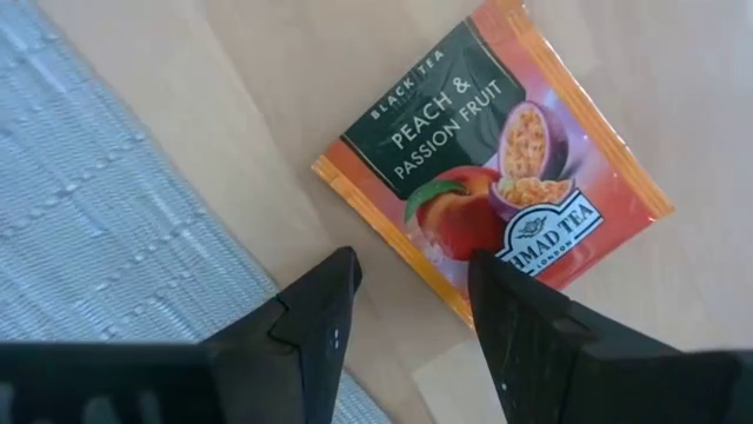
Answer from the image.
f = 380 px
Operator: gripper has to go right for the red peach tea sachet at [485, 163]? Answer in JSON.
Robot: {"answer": true}
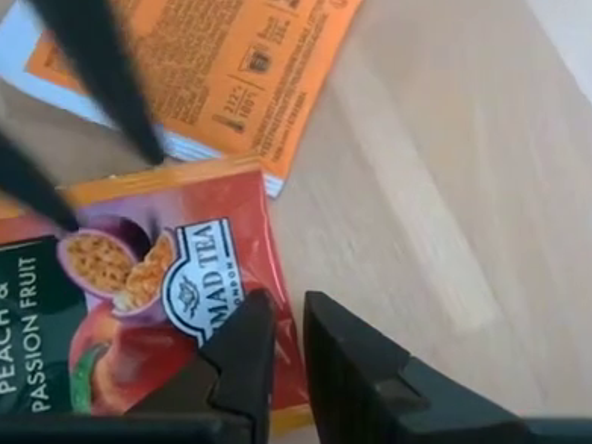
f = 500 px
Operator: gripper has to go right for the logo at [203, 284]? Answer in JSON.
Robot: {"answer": false}
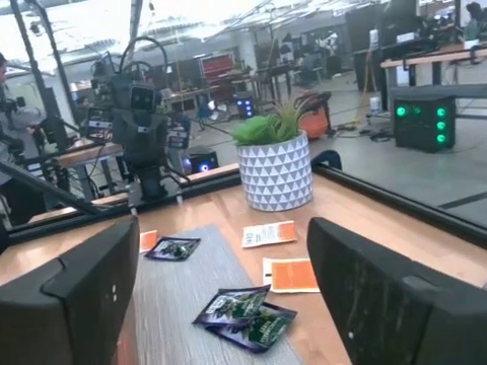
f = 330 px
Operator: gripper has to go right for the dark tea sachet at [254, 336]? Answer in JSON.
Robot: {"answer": true}
